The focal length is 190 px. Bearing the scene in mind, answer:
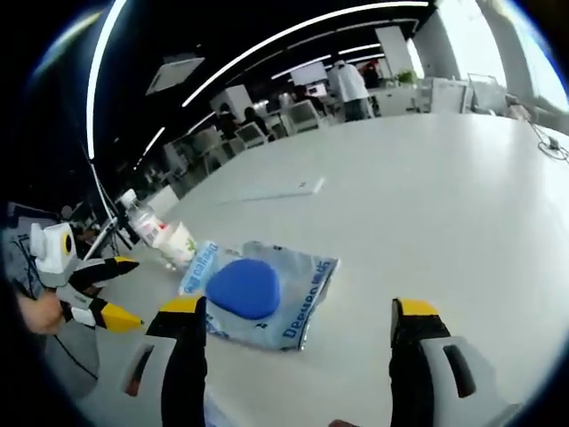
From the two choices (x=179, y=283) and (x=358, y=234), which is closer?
(x=358, y=234)

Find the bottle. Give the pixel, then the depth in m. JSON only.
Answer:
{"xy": [145, 226], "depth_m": 0.254}

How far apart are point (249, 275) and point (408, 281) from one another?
0.572ft

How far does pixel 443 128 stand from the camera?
389 mm

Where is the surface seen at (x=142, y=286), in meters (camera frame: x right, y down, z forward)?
(-0.350, 0.160, 0.304)

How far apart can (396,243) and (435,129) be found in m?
0.475

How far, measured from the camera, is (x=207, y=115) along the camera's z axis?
435.9 cm

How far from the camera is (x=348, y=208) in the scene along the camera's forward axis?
0.880 feet

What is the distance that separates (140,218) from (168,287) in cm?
13.5

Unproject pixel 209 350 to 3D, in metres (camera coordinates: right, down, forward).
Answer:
(-0.094, 0.147, 0.152)

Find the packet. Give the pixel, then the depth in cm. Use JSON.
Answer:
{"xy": [304, 289], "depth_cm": 17.7}

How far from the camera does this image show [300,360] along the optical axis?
12.5 cm

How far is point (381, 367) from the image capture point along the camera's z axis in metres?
0.096

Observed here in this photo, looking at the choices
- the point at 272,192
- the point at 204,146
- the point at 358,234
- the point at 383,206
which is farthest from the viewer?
the point at 204,146

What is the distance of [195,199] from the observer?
661 mm

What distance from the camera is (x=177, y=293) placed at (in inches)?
9.83

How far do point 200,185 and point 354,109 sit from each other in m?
2.276

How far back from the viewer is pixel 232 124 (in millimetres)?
3013

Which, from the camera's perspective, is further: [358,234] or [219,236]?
[219,236]
